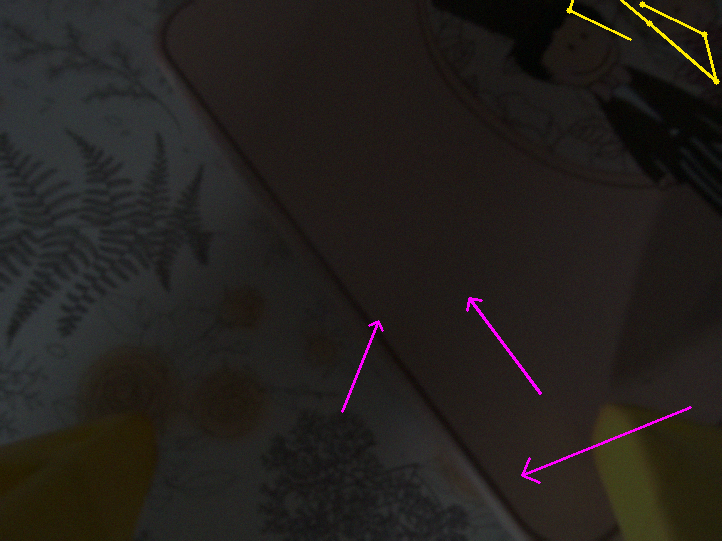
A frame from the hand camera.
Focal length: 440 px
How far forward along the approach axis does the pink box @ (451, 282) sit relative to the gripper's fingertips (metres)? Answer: 0.028 metres
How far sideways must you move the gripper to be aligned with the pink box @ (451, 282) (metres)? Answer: right 0.020 metres
